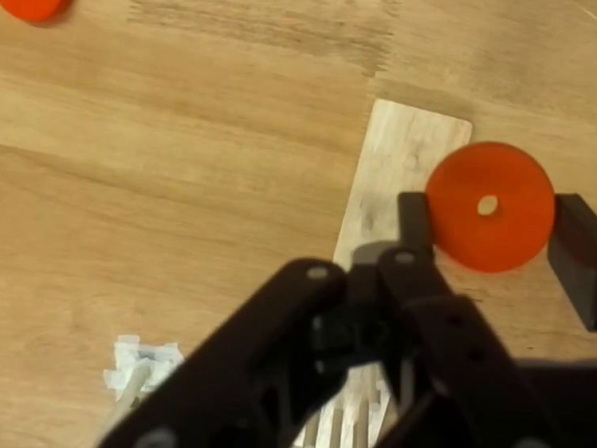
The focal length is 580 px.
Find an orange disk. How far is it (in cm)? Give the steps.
Pixel: (492, 231)
Opposite edges: (481, 143), (503, 270)
Apparent span = √((503 - 481)² + (270 - 143)²) = 129 px
Real span ≈ 3.6 cm
Depth = focal length × real span / apparent span = 580 × 3.6 / 129 = 16.2 cm
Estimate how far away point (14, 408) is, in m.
0.35
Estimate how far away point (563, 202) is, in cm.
15.8
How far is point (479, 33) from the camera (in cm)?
30.7
